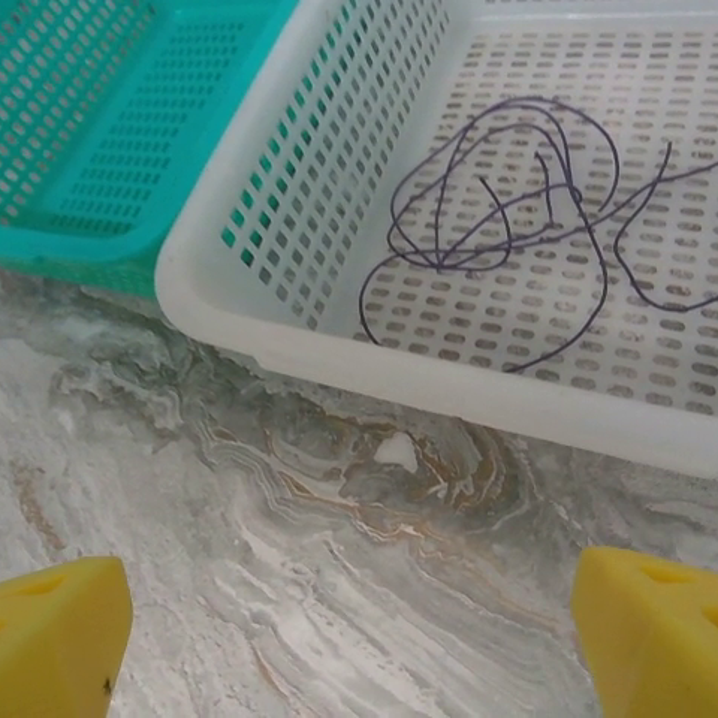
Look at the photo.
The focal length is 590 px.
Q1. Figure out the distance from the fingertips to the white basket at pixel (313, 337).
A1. The white basket at pixel (313, 337) is 11.2cm away.

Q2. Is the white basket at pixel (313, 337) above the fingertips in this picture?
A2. Yes.

